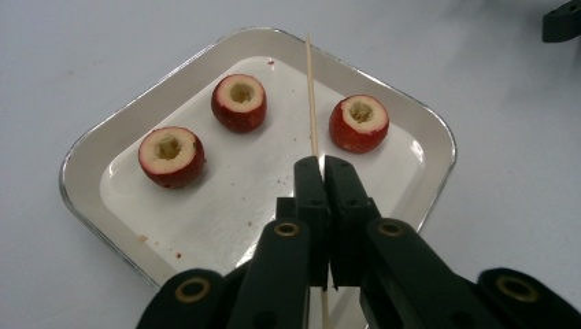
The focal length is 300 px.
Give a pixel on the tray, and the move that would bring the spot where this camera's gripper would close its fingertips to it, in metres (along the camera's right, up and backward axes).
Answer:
[89,211], offset (-0.096, -0.013, -0.013)

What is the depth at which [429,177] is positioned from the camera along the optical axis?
156mm

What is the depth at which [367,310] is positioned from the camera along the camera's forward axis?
71 millimetres

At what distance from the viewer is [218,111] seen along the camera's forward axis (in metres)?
0.153

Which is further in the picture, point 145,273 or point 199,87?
point 199,87

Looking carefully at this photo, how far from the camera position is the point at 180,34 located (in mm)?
210

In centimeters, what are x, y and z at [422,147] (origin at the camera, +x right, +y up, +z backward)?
(7.5, 1.0, -16.8)

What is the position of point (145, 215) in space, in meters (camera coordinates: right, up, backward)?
(-0.068, -0.024, -0.139)

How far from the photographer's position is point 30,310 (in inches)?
4.68

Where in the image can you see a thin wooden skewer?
(311, 96)

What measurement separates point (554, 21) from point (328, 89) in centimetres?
13.0

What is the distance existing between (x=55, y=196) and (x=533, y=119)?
27.8 cm

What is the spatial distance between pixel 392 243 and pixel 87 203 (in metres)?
0.130

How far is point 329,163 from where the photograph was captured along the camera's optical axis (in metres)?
0.095

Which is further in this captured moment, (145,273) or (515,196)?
(515,196)

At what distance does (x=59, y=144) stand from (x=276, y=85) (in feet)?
0.409

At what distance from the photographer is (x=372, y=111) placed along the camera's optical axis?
0.157 metres

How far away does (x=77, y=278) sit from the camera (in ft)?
0.412

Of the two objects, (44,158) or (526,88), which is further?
(526,88)
